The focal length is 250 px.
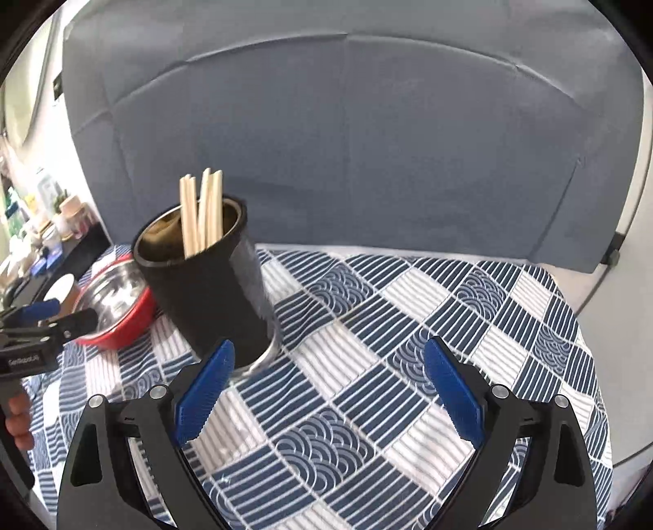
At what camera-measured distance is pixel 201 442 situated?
7.32 inches

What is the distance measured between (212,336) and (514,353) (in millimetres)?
350

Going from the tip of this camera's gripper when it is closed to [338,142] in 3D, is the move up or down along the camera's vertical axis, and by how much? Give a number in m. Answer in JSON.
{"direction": "up", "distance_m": 0.195}

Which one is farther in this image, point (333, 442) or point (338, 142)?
point (338, 142)

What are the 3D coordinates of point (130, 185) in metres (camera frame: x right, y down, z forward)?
(-0.367, -0.162, 0.348)

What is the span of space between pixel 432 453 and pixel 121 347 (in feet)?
1.336

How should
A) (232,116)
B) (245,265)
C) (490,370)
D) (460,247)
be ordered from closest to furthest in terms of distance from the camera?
(245,265)
(490,370)
(232,116)
(460,247)

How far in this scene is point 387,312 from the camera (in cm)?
31.0

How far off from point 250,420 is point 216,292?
0.452 feet

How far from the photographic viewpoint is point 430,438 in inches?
7.43

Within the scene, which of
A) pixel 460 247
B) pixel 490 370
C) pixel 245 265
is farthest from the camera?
pixel 460 247

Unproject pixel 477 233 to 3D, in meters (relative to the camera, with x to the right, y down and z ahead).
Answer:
(0.238, -0.059, 0.340)

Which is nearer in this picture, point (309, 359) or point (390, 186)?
point (309, 359)

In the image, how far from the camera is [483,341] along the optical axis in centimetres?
26.4

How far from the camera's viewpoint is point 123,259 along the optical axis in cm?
31.9

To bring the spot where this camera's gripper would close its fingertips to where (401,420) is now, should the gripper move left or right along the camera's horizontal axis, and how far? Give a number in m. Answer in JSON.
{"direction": "right", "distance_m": 0.074}

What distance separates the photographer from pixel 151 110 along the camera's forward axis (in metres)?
0.251

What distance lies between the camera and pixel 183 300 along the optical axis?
168 millimetres

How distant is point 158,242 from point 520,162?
44.7 centimetres

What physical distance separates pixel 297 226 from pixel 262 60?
24.9 cm

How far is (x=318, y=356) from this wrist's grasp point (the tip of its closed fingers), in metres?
0.150

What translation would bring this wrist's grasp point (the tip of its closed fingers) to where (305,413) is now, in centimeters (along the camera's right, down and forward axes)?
(-2.0, 10.3, 8.9)

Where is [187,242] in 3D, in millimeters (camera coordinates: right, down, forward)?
(-131, -27, 213)

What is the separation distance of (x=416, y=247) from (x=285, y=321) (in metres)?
0.229

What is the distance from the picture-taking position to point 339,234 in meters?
0.381

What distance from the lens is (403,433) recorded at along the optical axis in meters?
0.196

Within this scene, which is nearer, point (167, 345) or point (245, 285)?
point (245, 285)
